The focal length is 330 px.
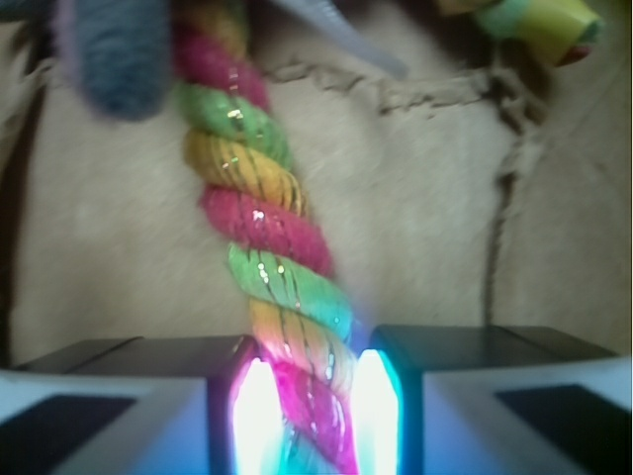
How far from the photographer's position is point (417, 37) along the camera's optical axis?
68mm

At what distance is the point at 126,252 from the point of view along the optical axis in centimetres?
6.5

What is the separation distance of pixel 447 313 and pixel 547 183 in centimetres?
3.4

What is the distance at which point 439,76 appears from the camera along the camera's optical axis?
0.220ft

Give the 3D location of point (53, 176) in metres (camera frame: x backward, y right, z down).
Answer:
(-0.066, -0.053, -0.014)

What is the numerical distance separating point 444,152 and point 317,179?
27 millimetres

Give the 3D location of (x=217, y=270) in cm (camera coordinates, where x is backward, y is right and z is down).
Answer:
(-6.5, -1.7, 0.6)

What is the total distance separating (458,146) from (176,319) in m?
0.067

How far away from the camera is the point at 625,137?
0.208 feet

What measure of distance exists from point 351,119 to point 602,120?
0.183 ft

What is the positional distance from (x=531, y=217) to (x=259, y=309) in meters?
0.057

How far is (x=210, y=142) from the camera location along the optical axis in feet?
0.193

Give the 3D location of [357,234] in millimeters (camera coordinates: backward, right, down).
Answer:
(-65, 11, -2)

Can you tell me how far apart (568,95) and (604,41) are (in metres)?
0.021

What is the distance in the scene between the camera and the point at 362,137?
6.7cm

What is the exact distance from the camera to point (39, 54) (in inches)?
2.64

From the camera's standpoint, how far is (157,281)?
6.4cm

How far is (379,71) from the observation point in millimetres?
68
